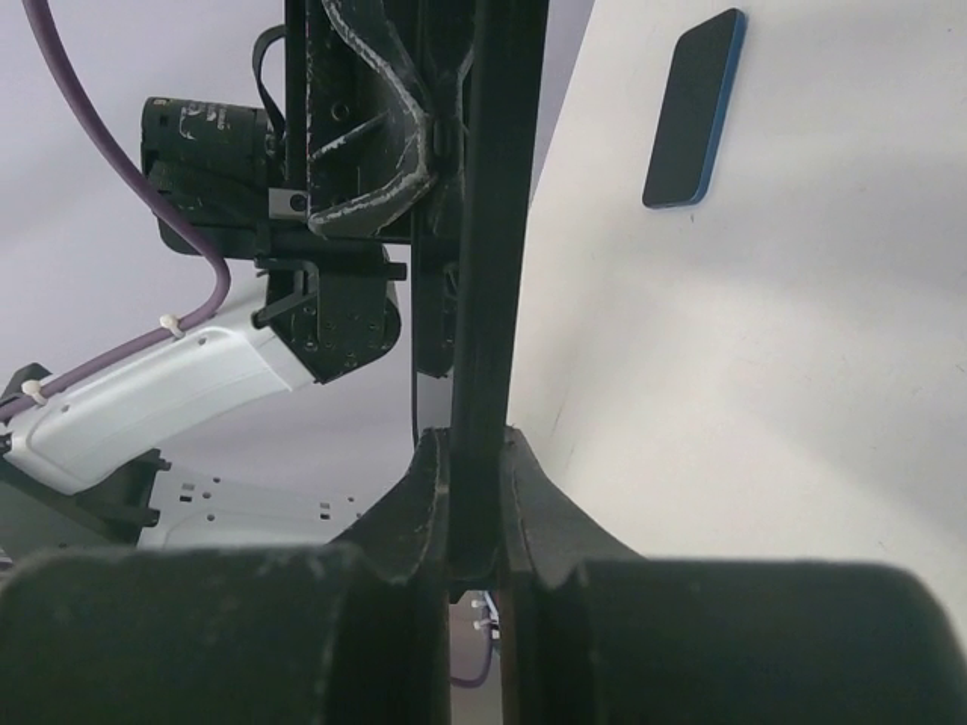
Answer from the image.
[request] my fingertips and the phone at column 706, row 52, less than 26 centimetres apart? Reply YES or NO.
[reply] NO.
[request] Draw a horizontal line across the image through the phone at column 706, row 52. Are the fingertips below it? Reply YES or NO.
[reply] YES.
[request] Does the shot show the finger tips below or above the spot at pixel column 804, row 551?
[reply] Above.
